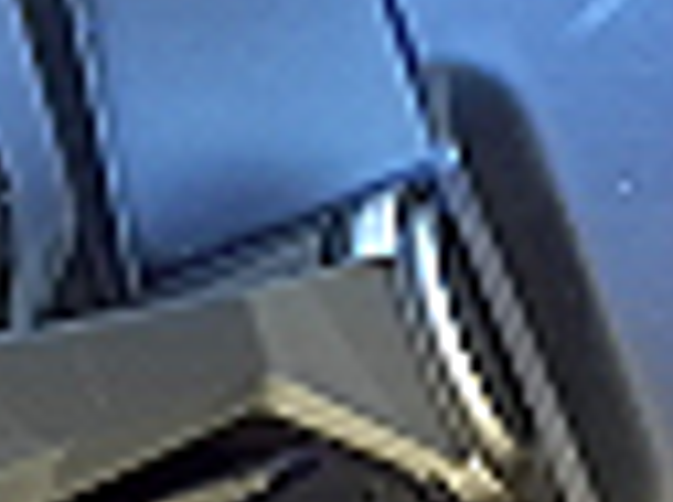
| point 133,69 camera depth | 517 mm |
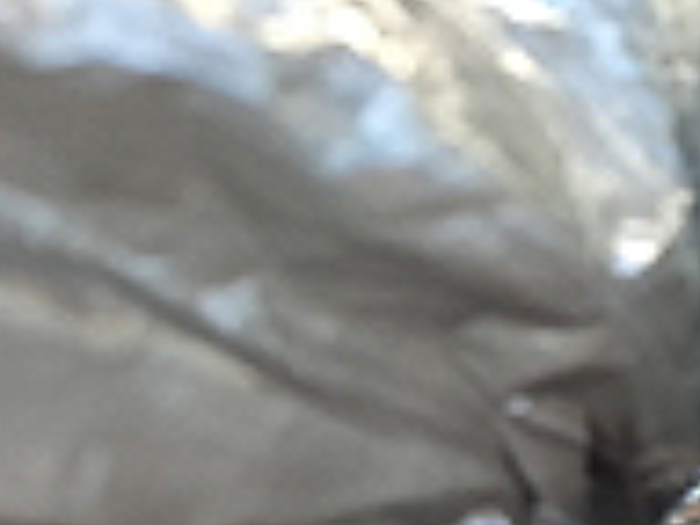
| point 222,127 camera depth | 63 mm |
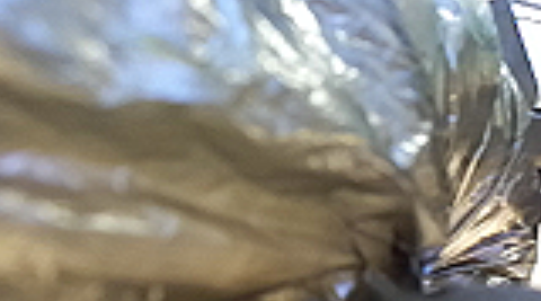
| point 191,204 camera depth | 74 mm |
